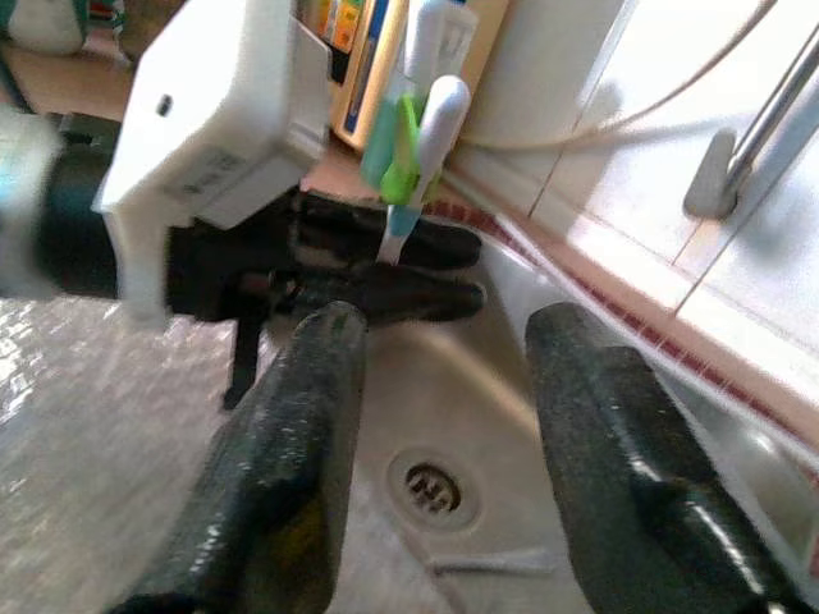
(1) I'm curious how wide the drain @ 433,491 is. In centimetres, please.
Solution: The width of the drain @ 433,491 is 8.0 cm.
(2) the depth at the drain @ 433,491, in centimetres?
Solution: The drain @ 433,491 is at a depth of 42.8 cm.
